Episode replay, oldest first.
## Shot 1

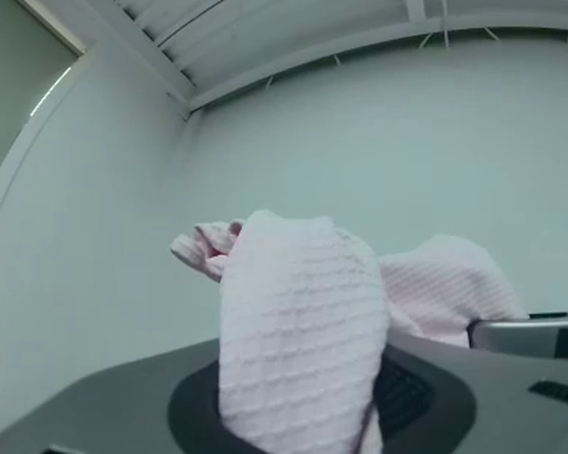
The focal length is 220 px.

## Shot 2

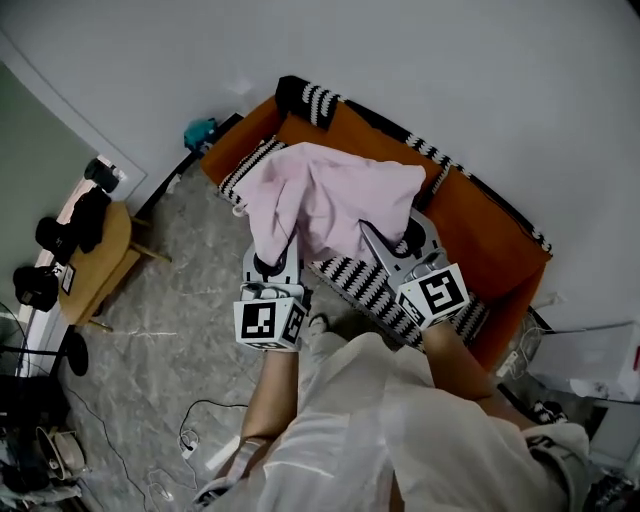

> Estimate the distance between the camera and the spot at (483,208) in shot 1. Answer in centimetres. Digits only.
61.9
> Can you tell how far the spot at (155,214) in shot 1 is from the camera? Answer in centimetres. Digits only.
149.0
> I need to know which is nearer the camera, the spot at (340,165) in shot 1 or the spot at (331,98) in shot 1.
spot at (340,165) in shot 1
